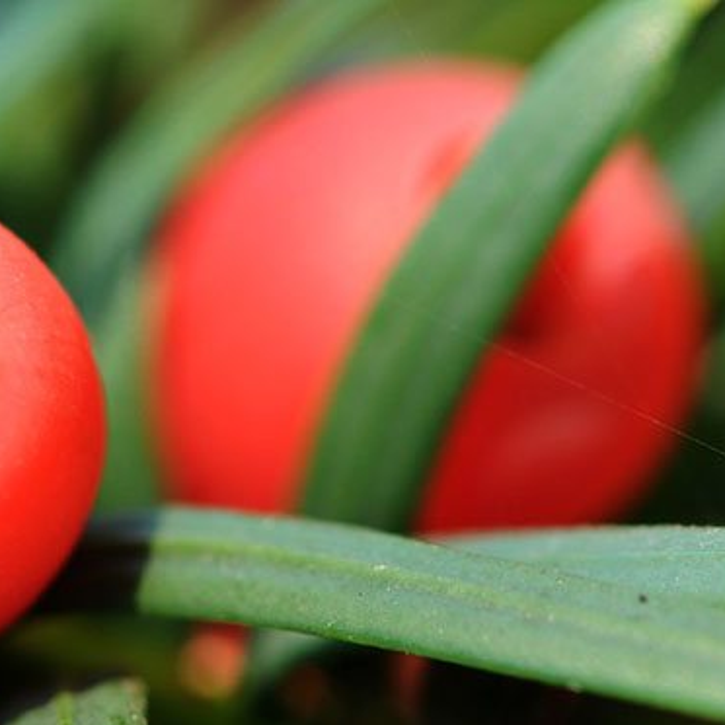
- What gripper opening do I need for the blurred red berry at [328, 269], in centimetres? A rough figure will do.
- 1 cm
